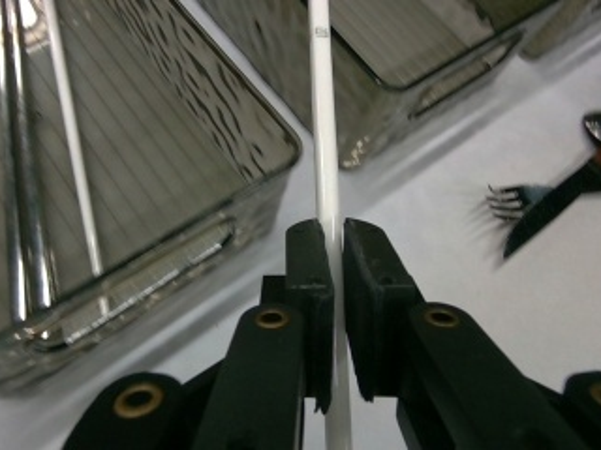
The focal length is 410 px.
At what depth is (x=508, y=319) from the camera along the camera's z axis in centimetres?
22.7

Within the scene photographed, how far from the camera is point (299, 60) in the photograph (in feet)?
0.709

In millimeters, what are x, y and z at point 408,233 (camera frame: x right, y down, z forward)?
(63, 5, 238)

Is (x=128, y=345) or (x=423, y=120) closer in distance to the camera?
(x=128, y=345)

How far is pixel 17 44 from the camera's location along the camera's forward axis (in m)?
0.241

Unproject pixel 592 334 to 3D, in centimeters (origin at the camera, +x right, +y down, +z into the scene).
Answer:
(16.6, 6.3, 23.1)

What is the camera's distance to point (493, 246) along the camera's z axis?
24.3cm

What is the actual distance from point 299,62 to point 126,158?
0.109 meters

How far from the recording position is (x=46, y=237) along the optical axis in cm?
20.4

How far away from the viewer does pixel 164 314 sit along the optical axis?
0.200 m

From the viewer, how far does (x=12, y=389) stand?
0.161 m

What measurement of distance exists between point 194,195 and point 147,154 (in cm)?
3.7

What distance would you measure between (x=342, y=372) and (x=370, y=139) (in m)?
0.146

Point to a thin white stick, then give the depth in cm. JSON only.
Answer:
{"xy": [323, 141], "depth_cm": 9.6}

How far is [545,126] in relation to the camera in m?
0.285

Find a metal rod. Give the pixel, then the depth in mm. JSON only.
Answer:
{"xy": [10, 188], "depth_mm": 209}

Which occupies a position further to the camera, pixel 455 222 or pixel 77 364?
pixel 455 222

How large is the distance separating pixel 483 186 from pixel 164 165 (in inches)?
7.67
